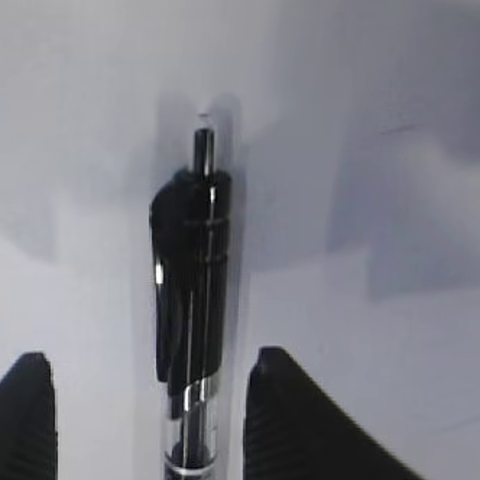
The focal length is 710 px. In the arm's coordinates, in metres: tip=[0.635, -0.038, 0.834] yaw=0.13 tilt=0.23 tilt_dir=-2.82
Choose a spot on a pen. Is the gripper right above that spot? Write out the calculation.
Pen: pixel (188, 214)
Where the gripper would land: (169, 294)
Gap right in the picture: about 0.003 m
Gap up in the picture: about 0.017 m
Picture right, in the arm's axes = (cos(yaw), sin(yaw)) = (cos(0.13), sin(0.13)) = (0.992, 0.130)
Picture up, in the arm's axes = (-sin(yaw), cos(yaw)) = (-0.130, 0.992)
Move = gap right * picture right + gap up * picture up = 0.003 * (0.992, 0.130) + 0.017 * (-0.130, 0.992) = (0.001, 0.017) m
Target = tip + move = (0.635, -0.038) + (0.001, 0.017) = (0.636, -0.021) m
Length of the move = sqrt(0.001^2 + 0.017^2) = 0.017 m
Lined up (within 0.02 m)? 0.017 < 0.02, so yes
